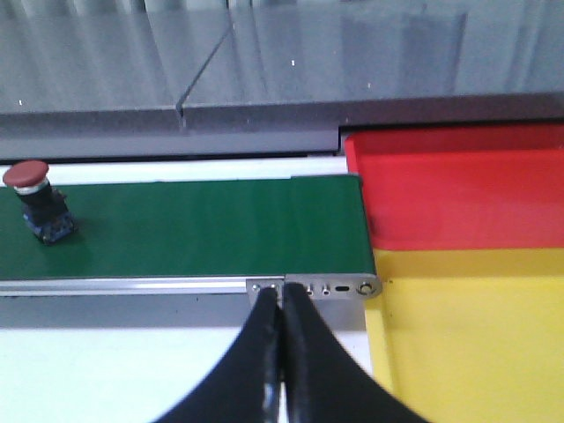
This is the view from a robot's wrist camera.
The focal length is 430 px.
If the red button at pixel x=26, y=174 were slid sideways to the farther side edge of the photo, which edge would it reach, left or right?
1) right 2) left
1
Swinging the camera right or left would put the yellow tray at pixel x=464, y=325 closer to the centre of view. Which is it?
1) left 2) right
2
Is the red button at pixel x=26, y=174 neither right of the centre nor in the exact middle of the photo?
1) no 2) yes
2
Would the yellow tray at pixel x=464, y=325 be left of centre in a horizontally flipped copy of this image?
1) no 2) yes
2
